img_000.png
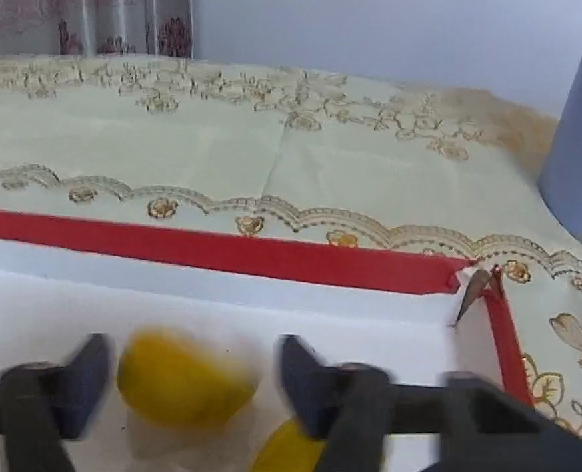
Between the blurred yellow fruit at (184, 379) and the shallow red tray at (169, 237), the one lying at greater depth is the shallow red tray.
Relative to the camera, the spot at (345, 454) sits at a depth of 6.7 cm.
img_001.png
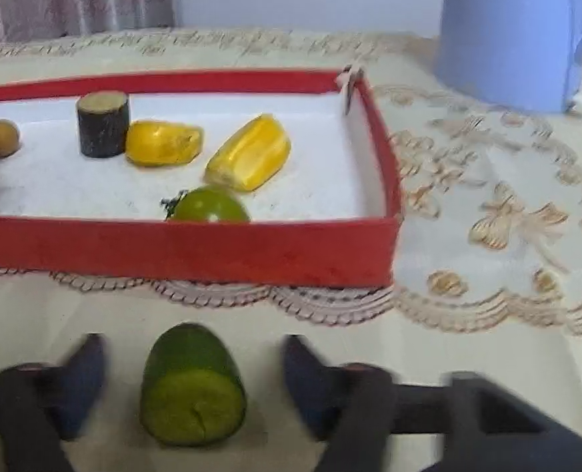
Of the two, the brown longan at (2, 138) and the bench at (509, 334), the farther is the brown longan.
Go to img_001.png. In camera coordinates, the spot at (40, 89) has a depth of 34.1 cm.
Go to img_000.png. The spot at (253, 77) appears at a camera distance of 45.8 cm.
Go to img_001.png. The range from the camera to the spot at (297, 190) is 27.1 cm.
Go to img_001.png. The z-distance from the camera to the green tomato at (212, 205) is 20.1 cm.
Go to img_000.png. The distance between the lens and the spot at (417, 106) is 44.6 cm.
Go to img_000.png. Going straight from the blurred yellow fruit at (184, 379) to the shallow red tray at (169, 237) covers 9.4 cm.
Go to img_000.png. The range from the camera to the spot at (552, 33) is 81.7 cm.
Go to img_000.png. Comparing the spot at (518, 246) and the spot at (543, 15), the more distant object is the spot at (543, 15).
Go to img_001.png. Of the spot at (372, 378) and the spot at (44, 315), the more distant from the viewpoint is the spot at (44, 315).
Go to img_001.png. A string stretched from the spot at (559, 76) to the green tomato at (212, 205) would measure 36.7 cm.
